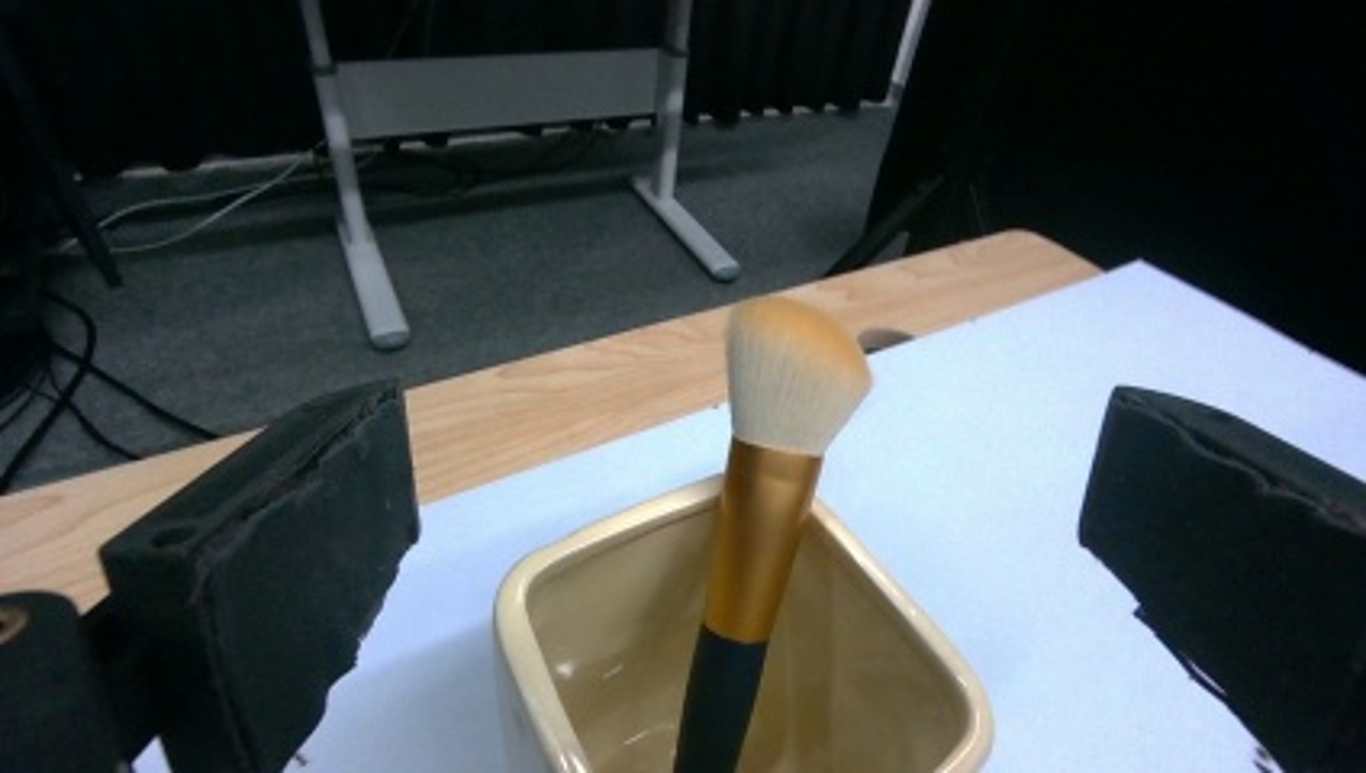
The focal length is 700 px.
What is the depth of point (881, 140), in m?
2.378
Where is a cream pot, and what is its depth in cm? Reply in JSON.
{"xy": [852, 677], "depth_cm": 17.3}
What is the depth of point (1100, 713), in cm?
25.6
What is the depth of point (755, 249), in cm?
174.1
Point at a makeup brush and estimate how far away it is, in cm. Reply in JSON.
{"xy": [758, 516], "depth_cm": 15.6}
